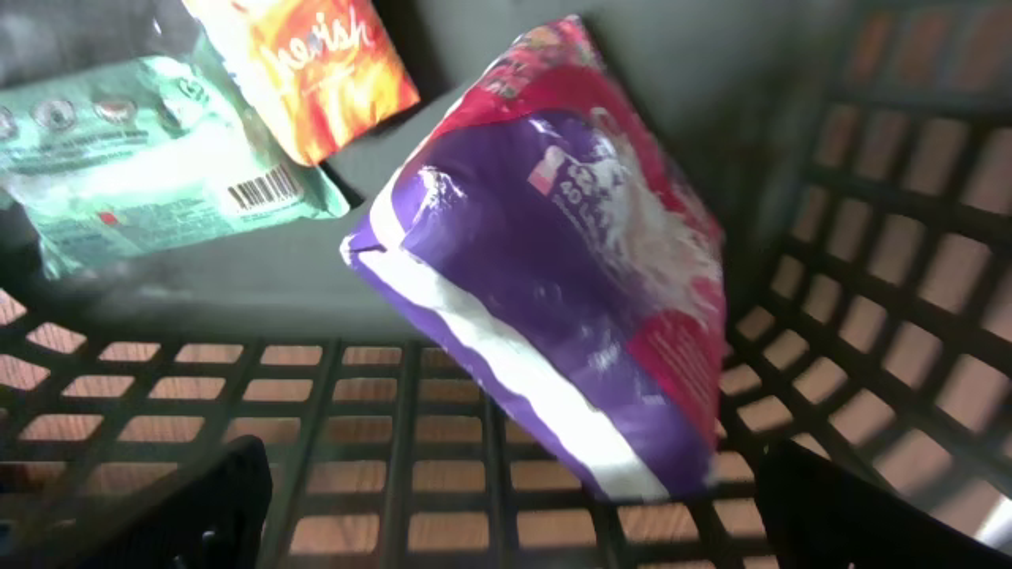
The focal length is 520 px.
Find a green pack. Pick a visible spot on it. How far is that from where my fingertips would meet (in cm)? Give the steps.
Where the fingertips would meet: pixel (504, 467), depth: about 9.5 cm
Green pack: pixel (146, 165), depth: about 18.6 cm
Forward = object depth - fingertip depth = 18.6 - 9.5 = 9.1 cm
Right of the fingertips: about -13.2 cm
Down from the fingertips: about -7.8 cm
Total distance = sqrt(forward^2 + right^2 + down^2) = sqrt(9.1^2 + (-13.2)^2 + (-7.8)^2) = 17.8 cm
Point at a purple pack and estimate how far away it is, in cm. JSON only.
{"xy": [535, 239], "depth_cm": 13.0}
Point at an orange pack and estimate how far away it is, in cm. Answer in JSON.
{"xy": [307, 49], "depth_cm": 16.4}
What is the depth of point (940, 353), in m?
0.182
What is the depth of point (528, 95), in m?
0.148
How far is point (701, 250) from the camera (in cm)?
19.1
